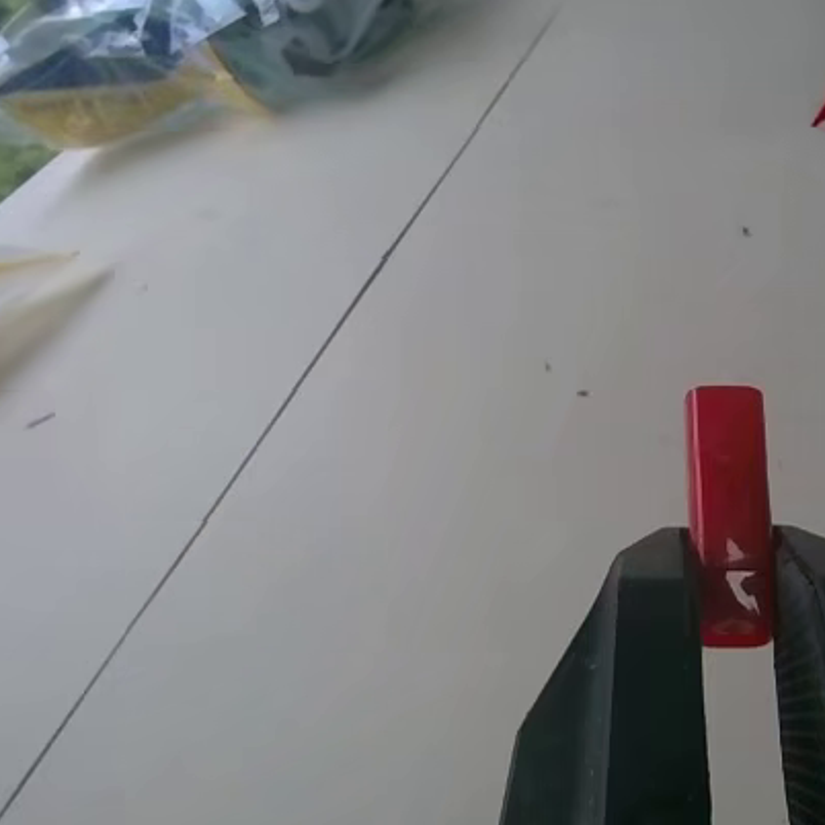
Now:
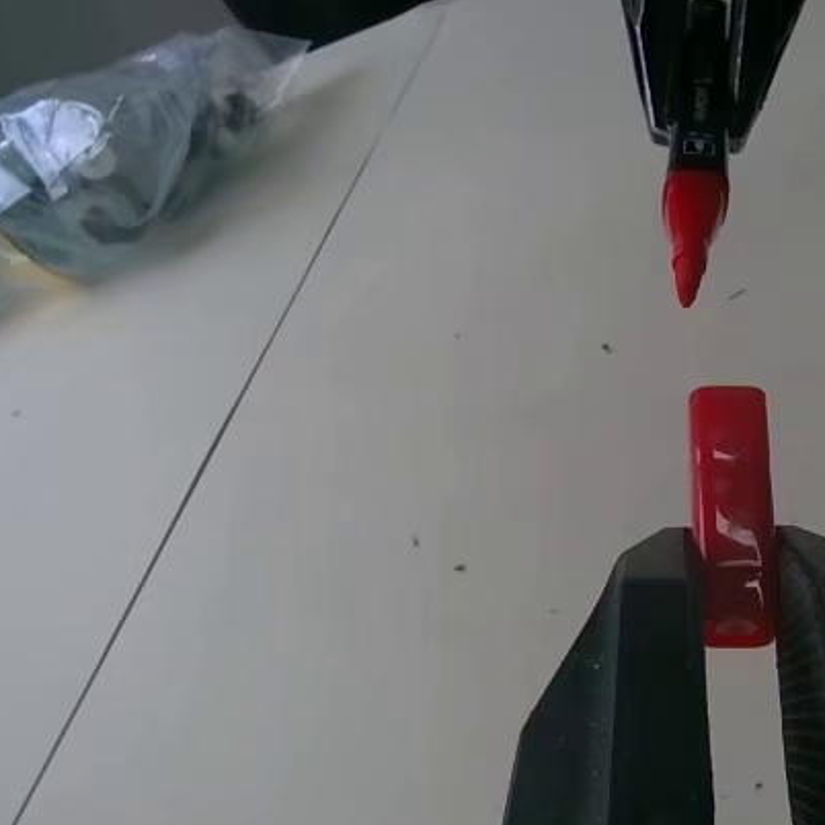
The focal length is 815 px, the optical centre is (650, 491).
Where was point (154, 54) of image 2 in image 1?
out of view
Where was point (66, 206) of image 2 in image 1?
[272, 33]
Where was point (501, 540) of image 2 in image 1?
[617, 381]
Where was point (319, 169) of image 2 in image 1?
[497, 34]
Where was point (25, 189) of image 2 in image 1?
[241, 13]
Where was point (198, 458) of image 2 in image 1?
[360, 276]
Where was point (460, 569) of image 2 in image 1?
[578, 399]
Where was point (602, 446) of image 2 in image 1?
[720, 317]
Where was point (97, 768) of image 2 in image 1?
[255, 507]
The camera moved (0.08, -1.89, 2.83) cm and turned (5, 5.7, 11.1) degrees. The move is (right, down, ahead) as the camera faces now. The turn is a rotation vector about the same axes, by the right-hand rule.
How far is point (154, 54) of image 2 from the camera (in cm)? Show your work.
Match in image 1: out of view, so can't triangulate
Depth ~ 42.4 cm
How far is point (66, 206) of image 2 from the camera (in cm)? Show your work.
Match in image 1: (272, 33)
Lens distortion: too large to triangulate
Depth ~ 36.1 cm
